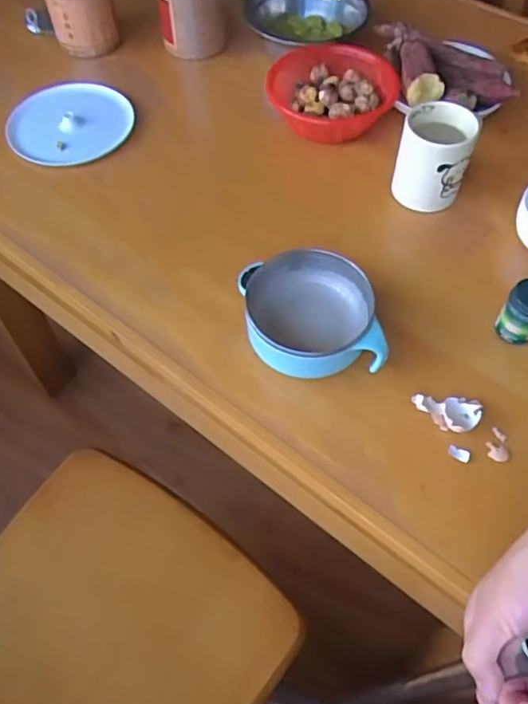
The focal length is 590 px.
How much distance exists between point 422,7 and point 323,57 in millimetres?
407

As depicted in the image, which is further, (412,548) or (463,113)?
(463,113)

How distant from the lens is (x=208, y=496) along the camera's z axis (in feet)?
4.404

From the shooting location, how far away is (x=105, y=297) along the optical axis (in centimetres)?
65.9

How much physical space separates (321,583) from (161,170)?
92.3 centimetres

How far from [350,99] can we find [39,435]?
3.460ft

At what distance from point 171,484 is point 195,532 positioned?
524mm

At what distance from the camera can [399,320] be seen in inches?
25.39

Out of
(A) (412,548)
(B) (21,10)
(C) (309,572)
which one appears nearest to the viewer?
(A) (412,548)

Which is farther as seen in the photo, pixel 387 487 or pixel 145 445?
pixel 145 445

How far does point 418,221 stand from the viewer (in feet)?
2.418

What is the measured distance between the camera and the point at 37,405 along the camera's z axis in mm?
1461

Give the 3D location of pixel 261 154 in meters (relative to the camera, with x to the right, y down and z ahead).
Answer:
(-0.004, -0.266, 0.787)

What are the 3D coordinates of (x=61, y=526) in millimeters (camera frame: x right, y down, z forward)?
(-278, 240, 806)

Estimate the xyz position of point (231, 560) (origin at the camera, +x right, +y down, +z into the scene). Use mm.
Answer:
(-45, 288, 814)

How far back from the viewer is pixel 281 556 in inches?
50.76

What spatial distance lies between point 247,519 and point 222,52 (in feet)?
3.106

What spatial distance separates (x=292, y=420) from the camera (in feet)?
1.903

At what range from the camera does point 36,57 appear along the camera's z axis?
92.6 cm

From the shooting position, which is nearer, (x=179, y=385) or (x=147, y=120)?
(x=179, y=385)

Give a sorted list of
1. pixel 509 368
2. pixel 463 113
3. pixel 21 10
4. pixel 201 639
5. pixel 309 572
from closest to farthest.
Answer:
pixel 509 368
pixel 463 113
pixel 201 639
pixel 21 10
pixel 309 572

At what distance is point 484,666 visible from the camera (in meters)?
0.365

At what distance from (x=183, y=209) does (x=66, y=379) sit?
867 millimetres
